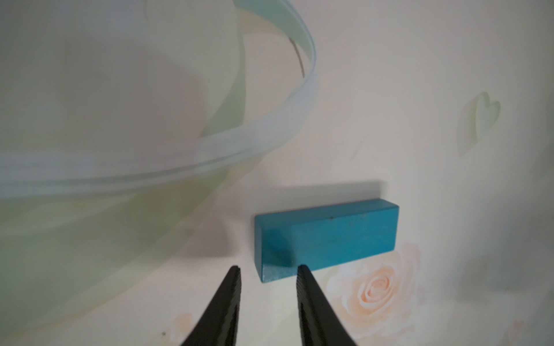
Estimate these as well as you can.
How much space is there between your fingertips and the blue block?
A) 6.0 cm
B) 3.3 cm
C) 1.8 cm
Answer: B
